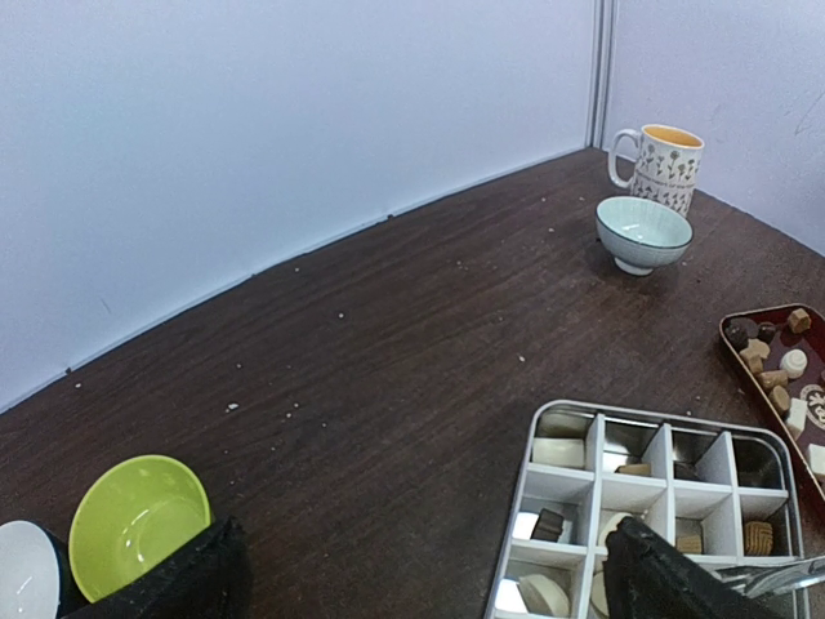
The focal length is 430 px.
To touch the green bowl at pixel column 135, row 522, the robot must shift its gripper 21.0 cm to the left, 14.5 cm down and 9.6 cm forward.
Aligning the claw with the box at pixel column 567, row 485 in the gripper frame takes 8.2 cm to the right and 9.6 cm down.
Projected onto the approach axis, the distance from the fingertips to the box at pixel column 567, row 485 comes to 11.1 cm.
